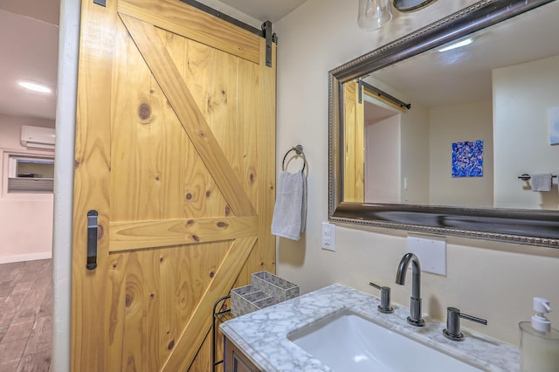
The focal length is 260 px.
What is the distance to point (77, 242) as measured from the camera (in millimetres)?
1020

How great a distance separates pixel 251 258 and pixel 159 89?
40.4 inches

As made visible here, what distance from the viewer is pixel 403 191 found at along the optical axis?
1014 millimetres

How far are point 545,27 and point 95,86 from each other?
1540 millimetres

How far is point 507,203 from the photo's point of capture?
75 centimetres

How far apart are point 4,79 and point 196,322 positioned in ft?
11.9

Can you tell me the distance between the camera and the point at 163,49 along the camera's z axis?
1.24 m

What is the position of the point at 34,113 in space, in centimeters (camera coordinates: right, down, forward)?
(-408, -121, 426)

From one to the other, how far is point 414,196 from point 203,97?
1114 millimetres

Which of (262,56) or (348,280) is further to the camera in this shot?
(262,56)

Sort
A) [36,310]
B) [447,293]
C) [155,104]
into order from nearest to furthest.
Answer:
1. [447,293]
2. [155,104]
3. [36,310]

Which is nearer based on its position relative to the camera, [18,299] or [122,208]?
[122,208]

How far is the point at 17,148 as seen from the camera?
4.43 meters

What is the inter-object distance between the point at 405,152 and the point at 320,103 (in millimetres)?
519

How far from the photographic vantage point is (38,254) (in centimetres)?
449

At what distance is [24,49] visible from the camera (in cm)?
216

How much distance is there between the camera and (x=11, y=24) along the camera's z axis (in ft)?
5.96

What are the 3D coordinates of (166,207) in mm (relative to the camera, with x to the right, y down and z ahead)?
(-550, 104, 1245)

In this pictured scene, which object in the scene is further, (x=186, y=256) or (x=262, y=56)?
(x=262, y=56)

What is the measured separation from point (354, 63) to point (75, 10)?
46.8 inches

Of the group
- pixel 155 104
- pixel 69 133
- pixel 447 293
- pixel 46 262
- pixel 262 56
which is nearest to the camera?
pixel 447 293

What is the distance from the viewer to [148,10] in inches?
47.3

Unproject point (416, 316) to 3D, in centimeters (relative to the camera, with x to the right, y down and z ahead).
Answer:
(45, 43, 85)
